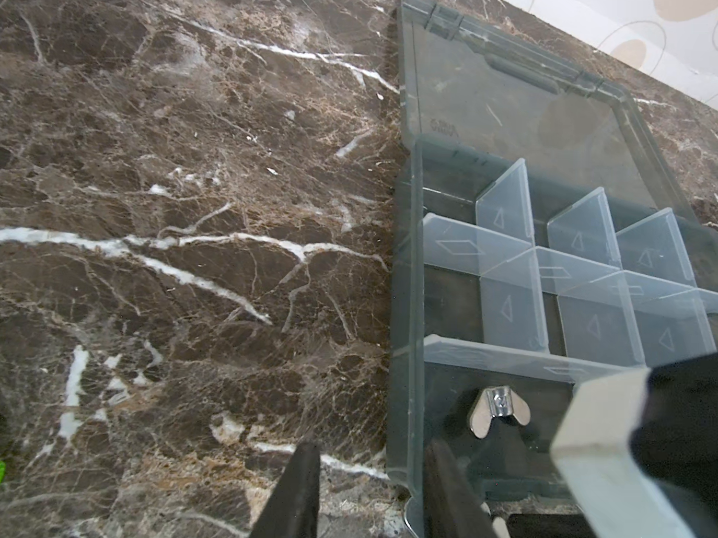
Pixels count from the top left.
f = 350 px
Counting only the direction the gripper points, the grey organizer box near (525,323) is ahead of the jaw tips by 0.108 m.
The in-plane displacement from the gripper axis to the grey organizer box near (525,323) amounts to 0.094 m to the right and 0.036 m down.
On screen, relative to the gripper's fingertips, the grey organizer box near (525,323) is higher.
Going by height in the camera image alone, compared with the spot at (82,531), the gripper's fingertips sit higher.
